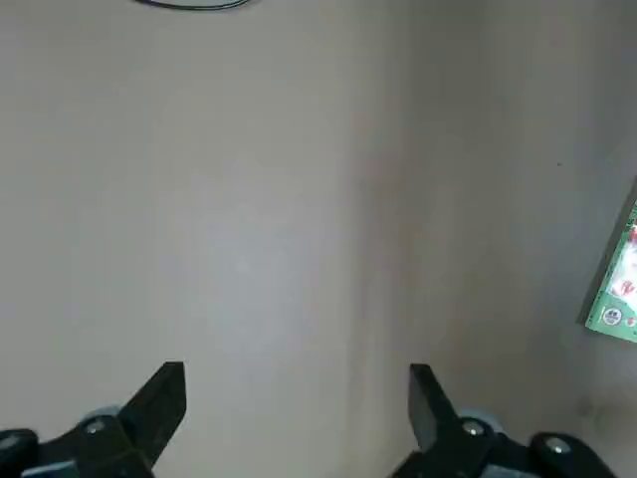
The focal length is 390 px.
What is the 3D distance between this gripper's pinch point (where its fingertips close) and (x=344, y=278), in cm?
43.1

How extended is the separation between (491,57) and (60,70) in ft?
1.984

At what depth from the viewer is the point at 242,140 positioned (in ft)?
1.817

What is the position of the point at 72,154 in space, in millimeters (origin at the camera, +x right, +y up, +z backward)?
(-363, 131, -560)

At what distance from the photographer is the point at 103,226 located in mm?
577

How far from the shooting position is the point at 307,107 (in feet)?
1.789

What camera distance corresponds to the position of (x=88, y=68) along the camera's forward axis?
1.772ft

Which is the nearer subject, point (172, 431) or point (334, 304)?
point (172, 431)

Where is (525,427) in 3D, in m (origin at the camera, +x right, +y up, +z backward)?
(0.333, -0.298, -0.621)

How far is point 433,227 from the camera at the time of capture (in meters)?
0.570

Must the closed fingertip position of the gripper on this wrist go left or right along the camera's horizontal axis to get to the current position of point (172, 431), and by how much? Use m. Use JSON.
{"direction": "left", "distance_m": 0.041}

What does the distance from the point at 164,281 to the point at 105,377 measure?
19.4 centimetres

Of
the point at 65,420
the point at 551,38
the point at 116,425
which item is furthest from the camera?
the point at 65,420

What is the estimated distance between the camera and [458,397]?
61.4cm

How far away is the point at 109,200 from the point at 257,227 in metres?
0.223

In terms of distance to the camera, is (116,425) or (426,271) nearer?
(116,425)

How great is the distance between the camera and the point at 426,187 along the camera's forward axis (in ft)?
1.840

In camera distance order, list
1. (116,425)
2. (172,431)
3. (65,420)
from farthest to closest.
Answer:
(65,420) → (172,431) → (116,425)

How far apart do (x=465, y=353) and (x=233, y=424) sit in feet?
1.279

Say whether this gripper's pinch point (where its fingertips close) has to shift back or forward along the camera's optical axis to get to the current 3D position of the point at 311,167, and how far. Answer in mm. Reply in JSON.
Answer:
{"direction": "forward", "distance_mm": 403}

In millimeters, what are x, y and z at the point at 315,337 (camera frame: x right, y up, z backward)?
(-8, -144, -600)

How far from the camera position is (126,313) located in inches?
23.56

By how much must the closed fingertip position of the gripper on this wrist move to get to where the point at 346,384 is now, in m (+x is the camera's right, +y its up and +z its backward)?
(0.051, -0.173, -0.457)

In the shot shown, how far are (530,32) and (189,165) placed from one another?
1.678 feet

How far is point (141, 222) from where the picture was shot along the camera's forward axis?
575 mm

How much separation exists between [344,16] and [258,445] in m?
0.667

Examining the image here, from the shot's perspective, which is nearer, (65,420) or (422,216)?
(422,216)
